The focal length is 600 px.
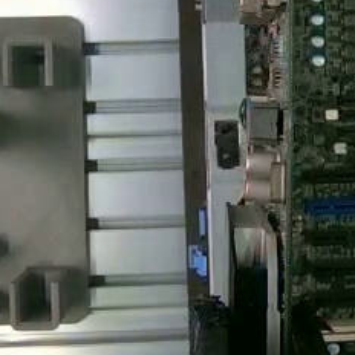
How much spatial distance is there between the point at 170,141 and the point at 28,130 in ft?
0.32

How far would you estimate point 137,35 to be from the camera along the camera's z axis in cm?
41.2

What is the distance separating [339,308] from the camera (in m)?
0.40

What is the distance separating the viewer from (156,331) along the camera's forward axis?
43.0 cm

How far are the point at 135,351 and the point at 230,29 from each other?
269 millimetres

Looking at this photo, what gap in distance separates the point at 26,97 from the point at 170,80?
97mm

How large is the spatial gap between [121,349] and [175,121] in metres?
0.16

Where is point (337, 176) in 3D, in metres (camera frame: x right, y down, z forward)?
(0.106, -0.001, 0.391)

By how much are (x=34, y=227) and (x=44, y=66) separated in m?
0.11

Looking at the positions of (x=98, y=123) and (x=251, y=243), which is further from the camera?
(x=98, y=123)

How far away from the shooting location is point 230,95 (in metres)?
0.24

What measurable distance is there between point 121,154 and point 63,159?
1.54 inches

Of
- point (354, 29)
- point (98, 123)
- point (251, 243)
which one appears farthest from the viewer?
point (98, 123)

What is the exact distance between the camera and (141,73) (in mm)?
414

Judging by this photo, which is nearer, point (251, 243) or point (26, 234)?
point (251, 243)

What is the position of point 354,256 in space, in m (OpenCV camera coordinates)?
(0.118, 0.052, 0.396)

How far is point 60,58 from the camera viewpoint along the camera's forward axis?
38.8 centimetres

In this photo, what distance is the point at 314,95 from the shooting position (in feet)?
1.27

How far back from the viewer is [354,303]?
398mm

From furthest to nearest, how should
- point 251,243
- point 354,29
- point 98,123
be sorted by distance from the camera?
point 98,123 → point 354,29 → point 251,243

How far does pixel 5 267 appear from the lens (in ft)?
1.39

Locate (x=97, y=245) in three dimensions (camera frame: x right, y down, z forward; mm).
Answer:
(-55, 47, 427)

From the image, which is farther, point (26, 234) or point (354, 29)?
point (26, 234)
